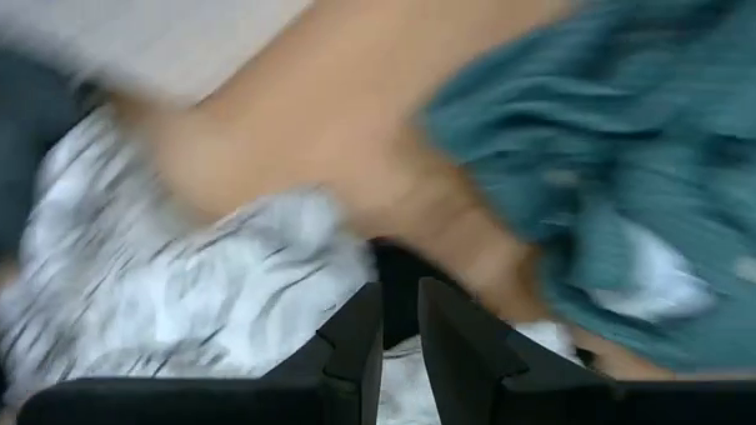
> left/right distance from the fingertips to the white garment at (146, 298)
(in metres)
left by 0.111
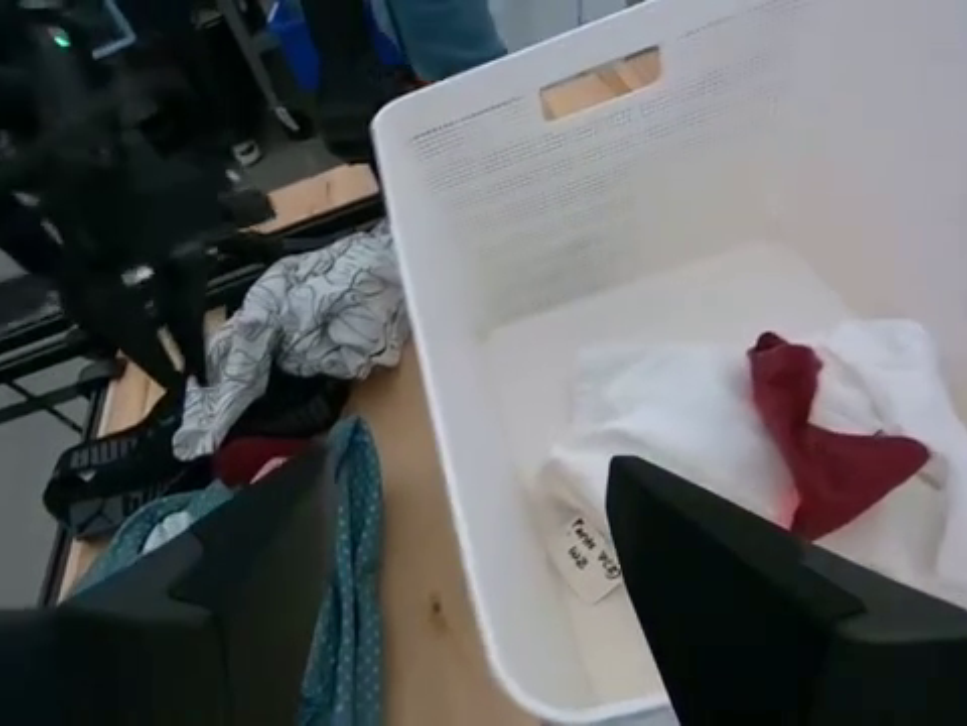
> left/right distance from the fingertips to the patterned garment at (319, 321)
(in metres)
left by 0.086
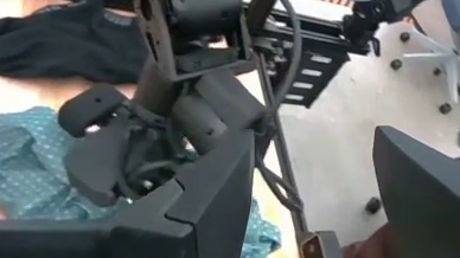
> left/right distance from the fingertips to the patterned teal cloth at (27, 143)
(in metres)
left by 0.289
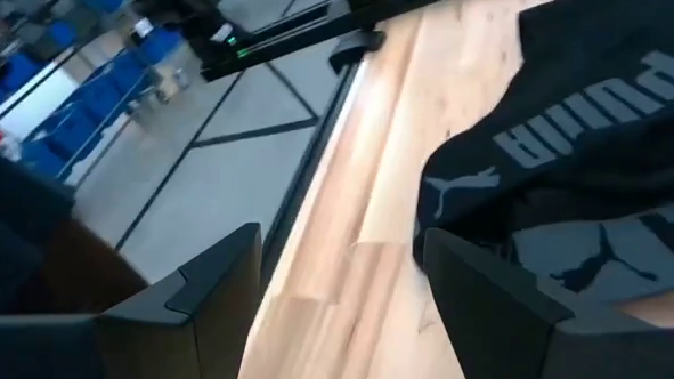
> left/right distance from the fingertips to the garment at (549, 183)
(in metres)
right by 0.085
